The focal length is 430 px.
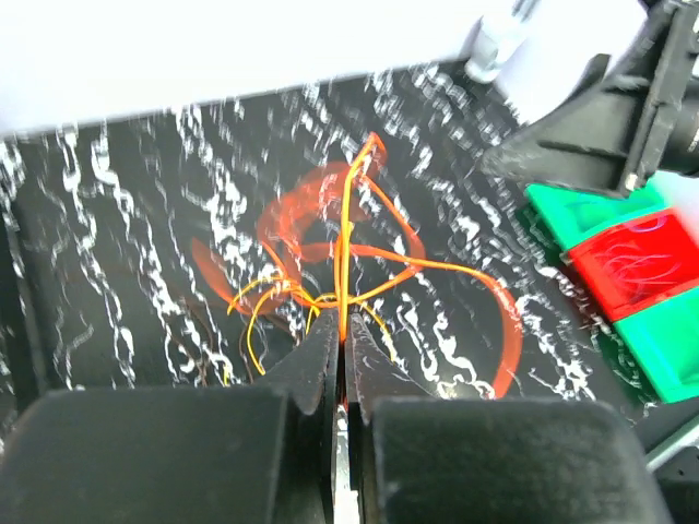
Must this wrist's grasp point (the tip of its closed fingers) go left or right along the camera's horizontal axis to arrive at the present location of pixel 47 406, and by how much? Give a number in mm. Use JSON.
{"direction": "left", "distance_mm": 22}

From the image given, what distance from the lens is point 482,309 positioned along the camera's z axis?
599mm

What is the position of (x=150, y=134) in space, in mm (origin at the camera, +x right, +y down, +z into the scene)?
(-296, -193, 622)

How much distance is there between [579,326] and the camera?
0.62 m

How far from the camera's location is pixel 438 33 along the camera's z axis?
77.8cm

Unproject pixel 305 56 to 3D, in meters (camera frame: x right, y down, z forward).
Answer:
(-0.074, -0.341, 0.687)

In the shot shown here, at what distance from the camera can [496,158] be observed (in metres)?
0.26

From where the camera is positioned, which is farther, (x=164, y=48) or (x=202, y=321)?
(x=164, y=48)

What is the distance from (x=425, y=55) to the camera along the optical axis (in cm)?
81.6

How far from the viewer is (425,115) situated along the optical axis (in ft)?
2.50

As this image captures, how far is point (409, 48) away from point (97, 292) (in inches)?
25.86

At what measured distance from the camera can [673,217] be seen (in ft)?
2.13

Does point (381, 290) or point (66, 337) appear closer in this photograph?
point (66, 337)

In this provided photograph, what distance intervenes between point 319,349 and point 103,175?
0.59 metres

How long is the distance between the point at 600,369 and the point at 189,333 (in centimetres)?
55.3

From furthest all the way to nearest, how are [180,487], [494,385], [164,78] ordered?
[164,78]
[494,385]
[180,487]

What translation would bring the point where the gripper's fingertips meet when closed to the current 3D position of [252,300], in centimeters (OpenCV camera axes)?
(-12.2, 2.5, 38.8)

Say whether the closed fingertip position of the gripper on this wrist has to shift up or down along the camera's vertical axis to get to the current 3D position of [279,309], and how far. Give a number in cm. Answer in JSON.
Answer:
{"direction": "down", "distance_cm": 3.6}

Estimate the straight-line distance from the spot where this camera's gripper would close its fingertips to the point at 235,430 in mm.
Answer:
110

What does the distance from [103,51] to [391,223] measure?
0.44 metres

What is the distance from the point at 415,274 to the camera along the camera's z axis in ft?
1.98

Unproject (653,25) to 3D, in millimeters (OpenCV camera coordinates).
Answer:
(155, -123, 216)

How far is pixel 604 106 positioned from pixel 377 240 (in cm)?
39.9

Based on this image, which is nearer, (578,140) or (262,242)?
(578,140)

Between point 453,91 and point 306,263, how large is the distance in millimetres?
479

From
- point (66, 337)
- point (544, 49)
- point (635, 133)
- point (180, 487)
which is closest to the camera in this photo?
point (180, 487)

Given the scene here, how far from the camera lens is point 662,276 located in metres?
0.62
